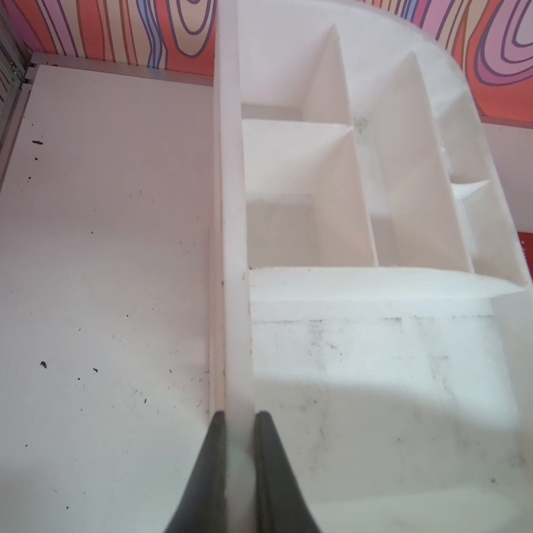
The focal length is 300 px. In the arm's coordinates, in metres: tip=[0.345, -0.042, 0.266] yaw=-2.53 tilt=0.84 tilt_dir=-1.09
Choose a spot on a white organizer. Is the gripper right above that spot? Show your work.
White organizer: pixel (366, 360)
Spot straight below the gripper: (240, 430)
Offset right in the image ~ 0.075 m
Offset up in the image ~ 0.023 m
Image right, in the arm's axes = (cos(yaw), sin(yaw)) = (cos(-2.53), sin(-2.53)) = (-0.819, -0.574)
Image up, in the arm's axes = (-sin(yaw), cos(yaw)) = (0.574, -0.819)
Move = offset right * image right + offset up * image up = 0.075 * (-0.819, -0.574) + 0.023 * (0.574, -0.819) = (-0.048, -0.062) m
Goal = tip + move = (0.345, -0.042) + (-0.048, -0.062) = (0.297, -0.104) m
Distance to move = sqrt((-0.048)**2 + (-0.062)**2) = 0.078 m
Lined up (within 0.02 m)? 0.078 >= 0.02, so no
